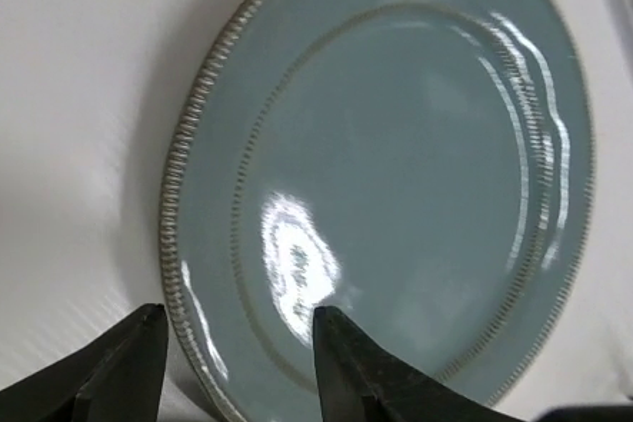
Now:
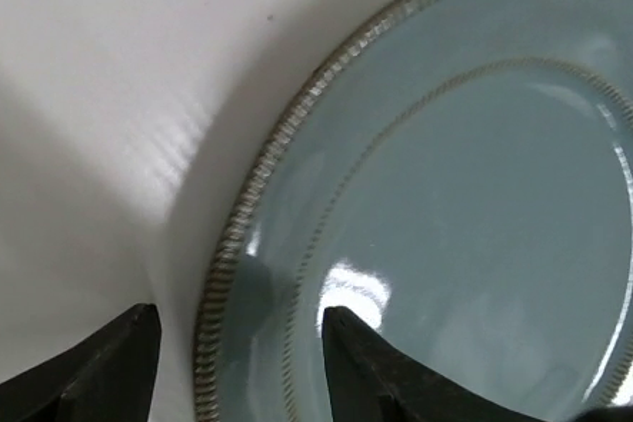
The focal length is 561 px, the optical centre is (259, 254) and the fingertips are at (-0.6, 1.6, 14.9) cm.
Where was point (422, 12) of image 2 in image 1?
out of view
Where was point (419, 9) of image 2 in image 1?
out of view
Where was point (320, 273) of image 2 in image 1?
[254, 191]
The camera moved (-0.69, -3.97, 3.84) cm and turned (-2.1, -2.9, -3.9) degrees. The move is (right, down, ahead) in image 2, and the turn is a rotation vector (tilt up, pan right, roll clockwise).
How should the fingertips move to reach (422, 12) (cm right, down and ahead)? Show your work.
Match in image 1: out of view, so can't triangulate
Depth by eye ≈ 15.1 cm
Right of the camera = (x - centre x) * depth / focal length = (422 - 259) * 15.1 / 561 = 4.4 cm
Down from the camera = (y - centre y) * depth / focal length = (12 - 254) * 15.1 / 561 = -6.5 cm
From the fingertips = (right, down, depth) - fingertips = (4.4, -6.5, 15.1) - (-0.6, 1.6, 14.9) = (5.0, -8.1, 0.2) cm
Between the fingers? no
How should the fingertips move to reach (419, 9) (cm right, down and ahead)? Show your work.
Match in image 1: out of view, so can't triangulate
Depth by eye ≈ 15.0 cm
Right of the camera = (x - centre x) * depth / focal length = (419 - 259) * 15.0 / 561 = 4.3 cm
Down from the camera = (y - centre y) * depth / focal length = (9 - 254) * 15.0 / 561 = -6.6 cm
From the fingertips = (right, down, depth) - fingertips = (4.3, -6.6, 15.0) - (-0.6, 1.6, 14.9) = (4.9, -8.2, 0.1) cm
Between the fingers? no
